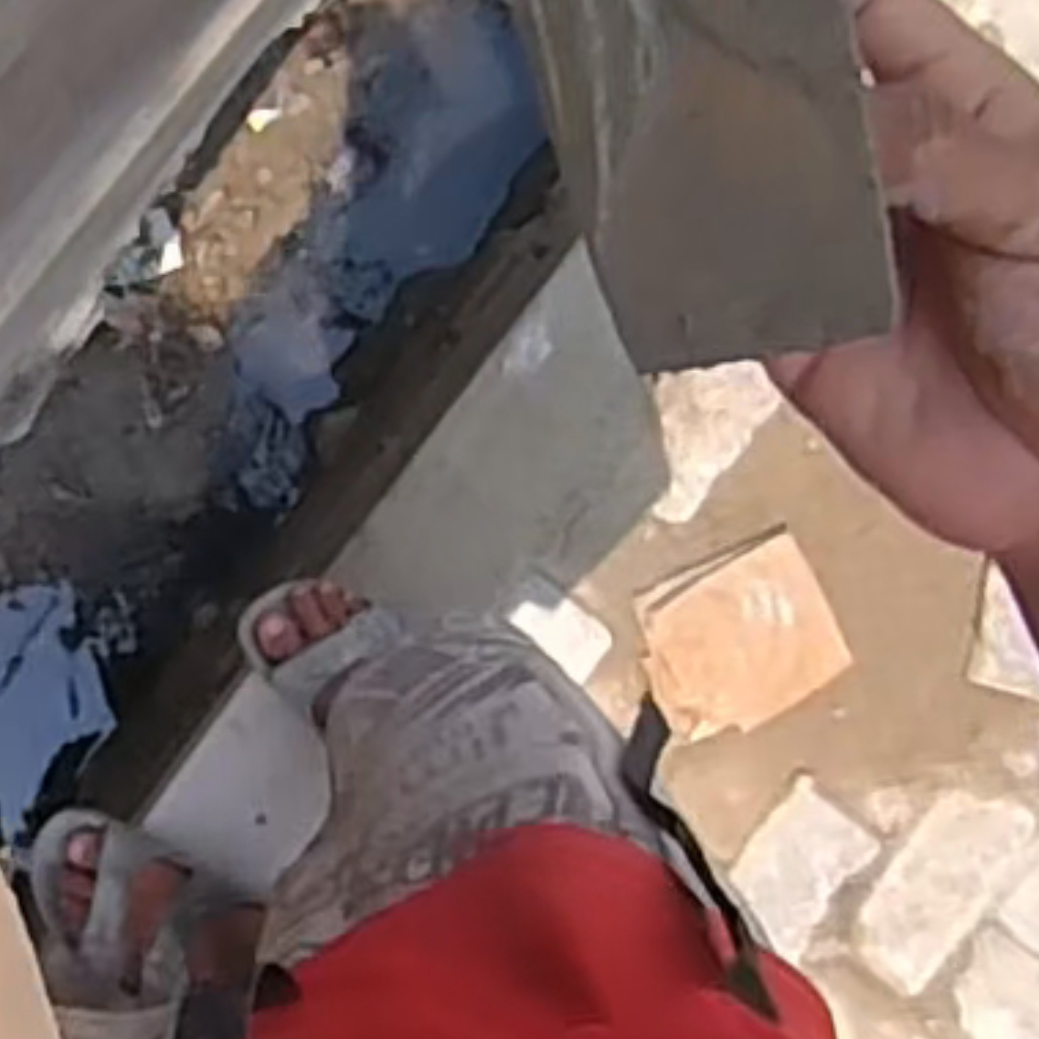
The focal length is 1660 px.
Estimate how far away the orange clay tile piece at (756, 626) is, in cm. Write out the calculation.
Edges: (647, 686), (831, 605)
True span ≈ 17.8 cm
Span in the image = √((831 - 647)² + (686 - 605)²) = 201 px
Distance from the camera = focal length × true span / span in the image = 1660 × 17.8 / 201 = 147.0 cm
